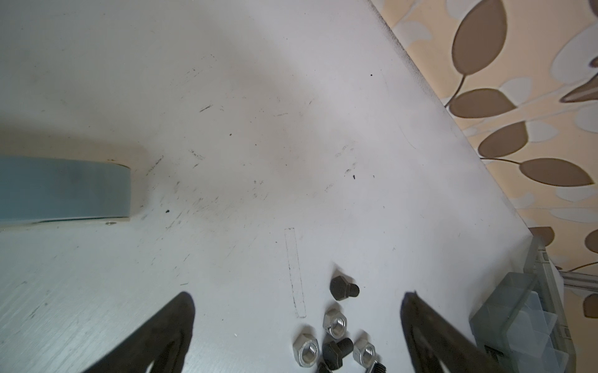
The z-distance from the camera to the black bolt located at (343, 289) is 9.1 inches.
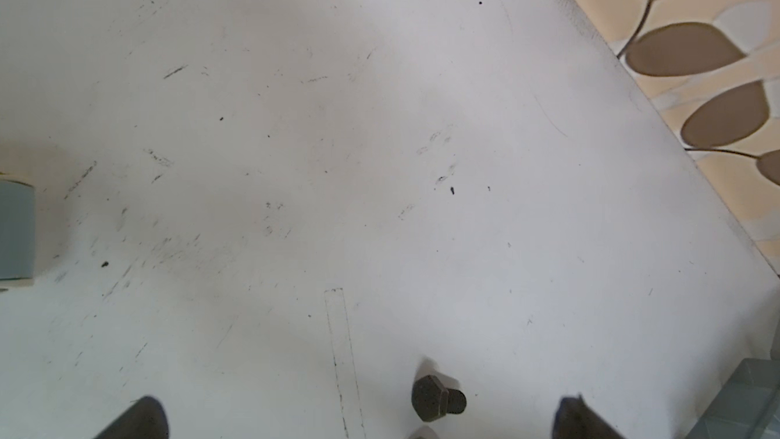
The z-distance from the camera to the black bolt located at (434, 399) is 9.2 inches.
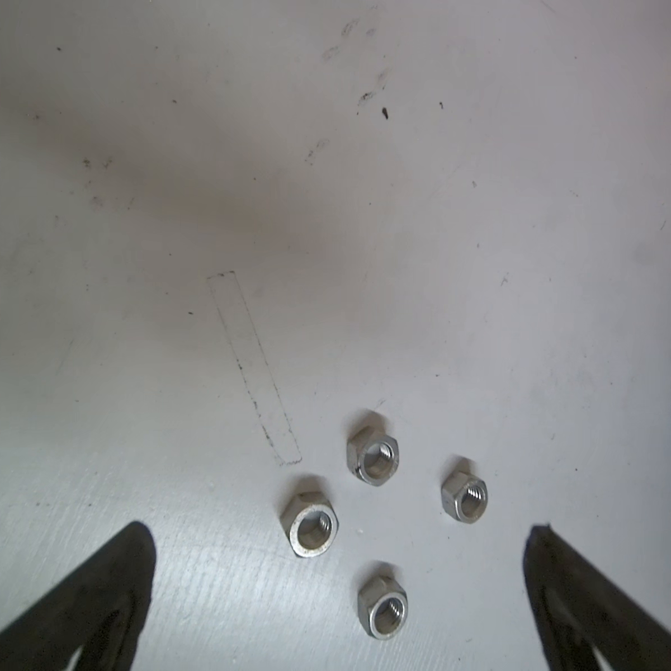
The z-distance from the camera to the nut located at (383, 599) is 7.6 inches.
